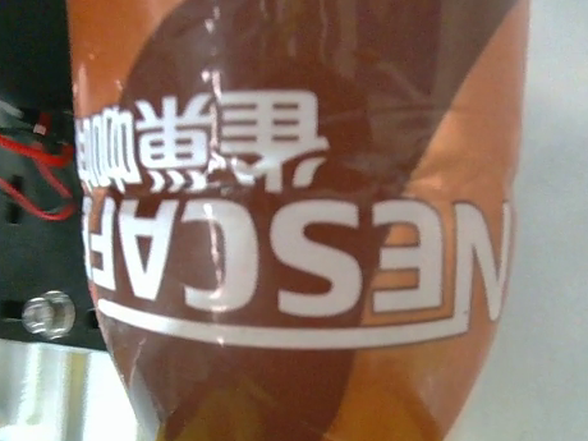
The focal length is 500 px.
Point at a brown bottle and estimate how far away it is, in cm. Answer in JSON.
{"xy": [298, 244], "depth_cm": 5.1}
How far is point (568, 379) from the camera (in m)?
0.109
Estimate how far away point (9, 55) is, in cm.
11.9
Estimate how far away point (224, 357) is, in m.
0.053
